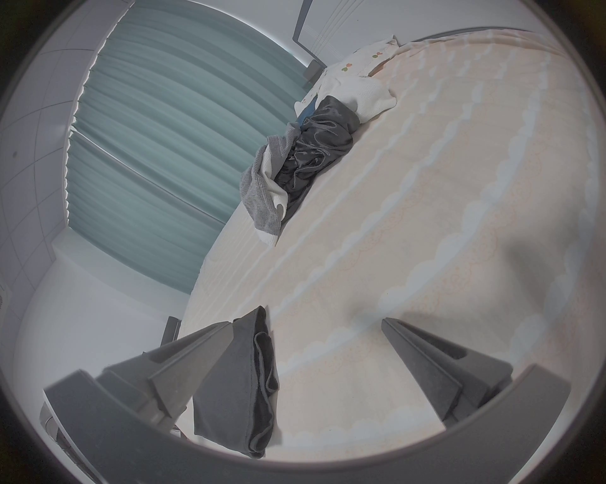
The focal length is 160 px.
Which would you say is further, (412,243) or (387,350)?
(412,243)

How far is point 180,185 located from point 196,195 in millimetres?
202

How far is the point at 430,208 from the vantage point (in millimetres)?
115

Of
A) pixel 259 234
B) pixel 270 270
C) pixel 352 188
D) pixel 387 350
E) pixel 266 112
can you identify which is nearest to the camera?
pixel 387 350

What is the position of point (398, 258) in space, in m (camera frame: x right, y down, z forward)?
(0.077, 0.013, 0.121)

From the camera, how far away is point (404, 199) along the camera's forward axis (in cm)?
14.0

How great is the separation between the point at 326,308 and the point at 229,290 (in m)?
0.350

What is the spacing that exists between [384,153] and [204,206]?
182.6 cm

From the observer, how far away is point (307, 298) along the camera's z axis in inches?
7.14

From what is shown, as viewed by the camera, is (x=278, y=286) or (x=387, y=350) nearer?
(x=387, y=350)

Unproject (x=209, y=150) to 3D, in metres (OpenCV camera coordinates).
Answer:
(-0.855, -0.846, 1.261)

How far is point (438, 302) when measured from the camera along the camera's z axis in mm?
83

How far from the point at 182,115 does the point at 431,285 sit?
1850 millimetres

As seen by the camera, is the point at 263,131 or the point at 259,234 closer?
the point at 259,234

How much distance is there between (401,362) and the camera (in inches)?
3.23

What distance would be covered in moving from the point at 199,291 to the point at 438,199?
1156 mm

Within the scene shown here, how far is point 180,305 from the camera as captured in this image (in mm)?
2132

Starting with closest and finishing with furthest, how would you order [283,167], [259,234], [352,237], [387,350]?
1. [387,350]
2. [352,237]
3. [283,167]
4. [259,234]

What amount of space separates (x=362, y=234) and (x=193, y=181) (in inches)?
70.41

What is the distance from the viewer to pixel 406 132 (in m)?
0.171

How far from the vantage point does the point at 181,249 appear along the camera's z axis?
1.827 meters

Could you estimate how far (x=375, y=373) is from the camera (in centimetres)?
9.0

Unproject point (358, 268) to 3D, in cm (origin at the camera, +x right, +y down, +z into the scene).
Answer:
(5.2, 2.5, 14.8)
